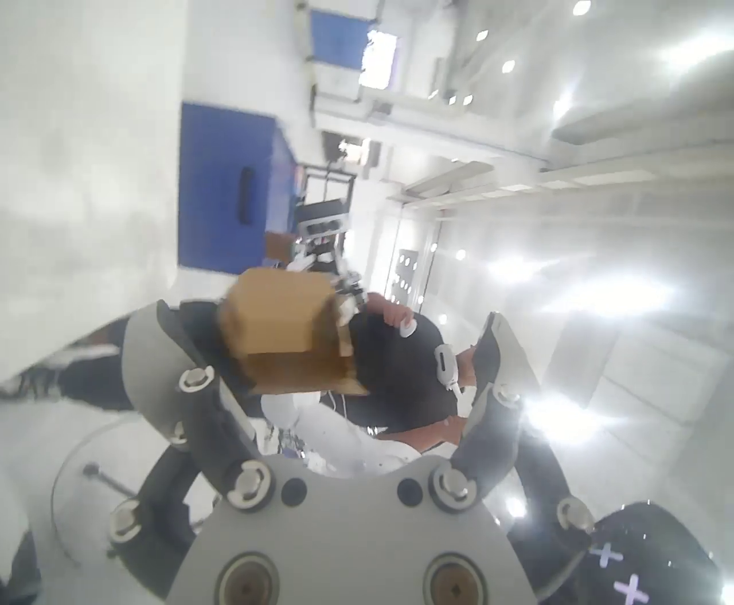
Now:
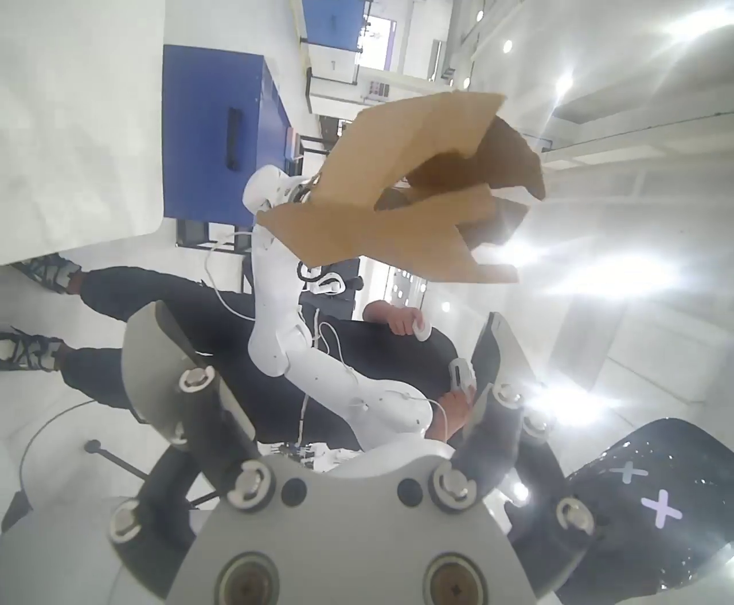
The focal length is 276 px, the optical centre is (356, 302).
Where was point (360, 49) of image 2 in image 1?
[364, 69]
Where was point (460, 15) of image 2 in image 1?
[462, 36]
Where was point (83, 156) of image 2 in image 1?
[108, 242]
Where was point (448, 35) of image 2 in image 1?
[450, 54]
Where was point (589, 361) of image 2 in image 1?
[584, 378]
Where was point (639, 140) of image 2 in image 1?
[635, 163]
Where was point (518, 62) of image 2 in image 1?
[518, 83]
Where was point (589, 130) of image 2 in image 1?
[587, 151]
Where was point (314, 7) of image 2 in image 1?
[320, 26]
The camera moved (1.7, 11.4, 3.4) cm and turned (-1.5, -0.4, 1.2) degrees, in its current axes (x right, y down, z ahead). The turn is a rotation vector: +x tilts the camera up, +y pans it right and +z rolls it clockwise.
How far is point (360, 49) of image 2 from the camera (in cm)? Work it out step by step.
Same point in image 1: (364, 69)
Lens distortion: too large to triangulate
Depth: about 438.7 cm
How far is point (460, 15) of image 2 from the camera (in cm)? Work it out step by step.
Same point in image 1: (462, 36)
Lens distortion: too large to triangulate
Depth: about 479.3 cm
